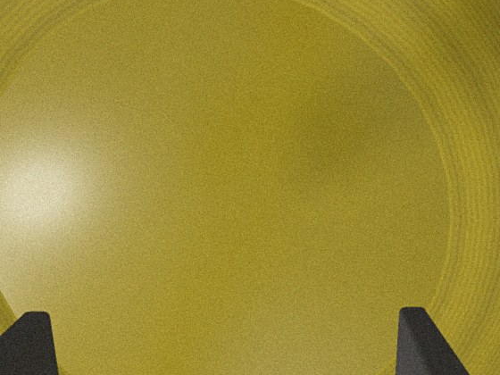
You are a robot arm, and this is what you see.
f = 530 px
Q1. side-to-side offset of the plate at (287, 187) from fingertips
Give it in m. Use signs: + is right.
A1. +0.012

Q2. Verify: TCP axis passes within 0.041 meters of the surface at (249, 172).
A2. Yes

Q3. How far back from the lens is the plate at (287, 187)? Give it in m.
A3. 0.159

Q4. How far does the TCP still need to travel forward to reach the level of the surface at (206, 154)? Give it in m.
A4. 0.071

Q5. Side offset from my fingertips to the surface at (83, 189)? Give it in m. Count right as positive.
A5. -0.051

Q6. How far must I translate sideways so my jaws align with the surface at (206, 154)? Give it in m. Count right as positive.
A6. -0.012

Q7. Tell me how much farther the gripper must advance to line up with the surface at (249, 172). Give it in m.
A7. 0.071

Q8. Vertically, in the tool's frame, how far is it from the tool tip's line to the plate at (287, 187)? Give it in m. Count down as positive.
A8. -0.014

